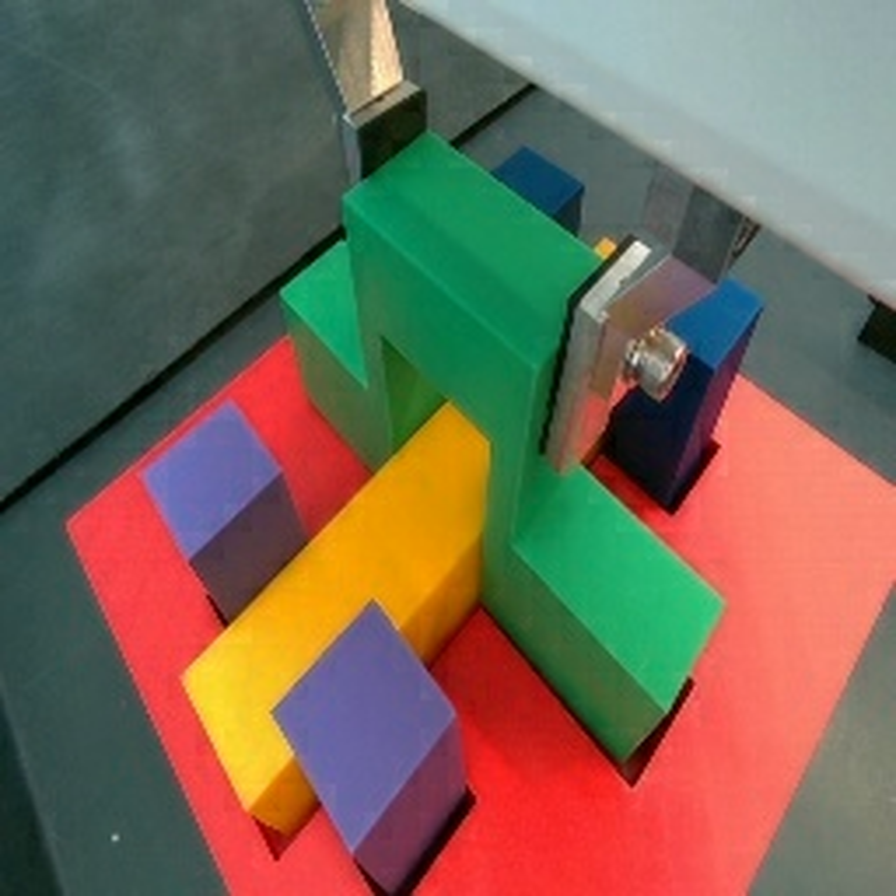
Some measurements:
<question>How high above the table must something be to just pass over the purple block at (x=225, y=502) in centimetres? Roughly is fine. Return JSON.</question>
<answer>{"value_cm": 11}</answer>
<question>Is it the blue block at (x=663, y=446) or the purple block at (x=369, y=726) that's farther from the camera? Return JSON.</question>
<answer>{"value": "blue block"}</answer>
